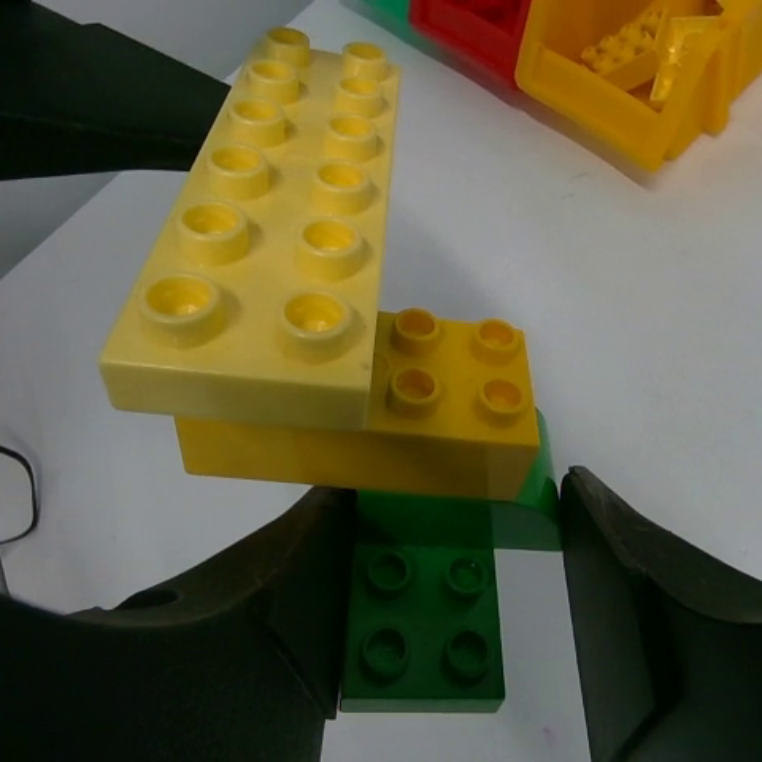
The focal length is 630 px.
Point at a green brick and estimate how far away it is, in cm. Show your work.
Location: (424, 623)
Opposite edges: (423, 546), (423, 711)
Size in the image = 711 - 546 = 165 px
Physical size ~ 3.2 cm
Depth = focal length * physical size / size in the image = 630 * 3.2 / 165 = 12.2 cm
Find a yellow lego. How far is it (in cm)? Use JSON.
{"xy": [248, 321], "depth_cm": 8.1}
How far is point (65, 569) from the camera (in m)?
0.417
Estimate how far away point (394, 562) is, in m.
0.133
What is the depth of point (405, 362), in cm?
11.9
